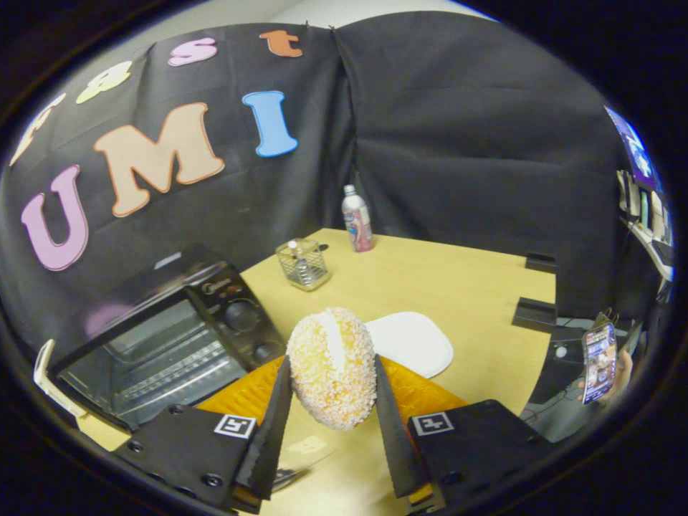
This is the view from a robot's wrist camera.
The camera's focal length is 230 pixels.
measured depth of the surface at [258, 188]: 68.0 centimetres
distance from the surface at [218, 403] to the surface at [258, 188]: 72.6 centimetres
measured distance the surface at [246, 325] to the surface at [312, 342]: 14.0 centimetres
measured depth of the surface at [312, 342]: 11.5 centimetres
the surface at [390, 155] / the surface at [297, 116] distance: 41.8 centimetres
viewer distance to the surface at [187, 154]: 49.4 centimetres
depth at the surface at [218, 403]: 7.0 centimetres
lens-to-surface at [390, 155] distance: 87.9 centimetres
